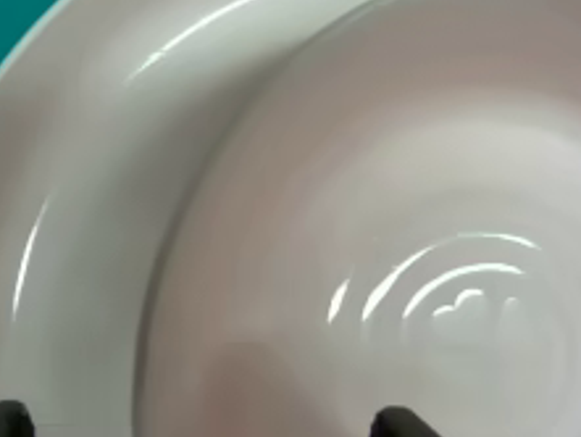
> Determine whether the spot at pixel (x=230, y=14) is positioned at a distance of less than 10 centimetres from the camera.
No
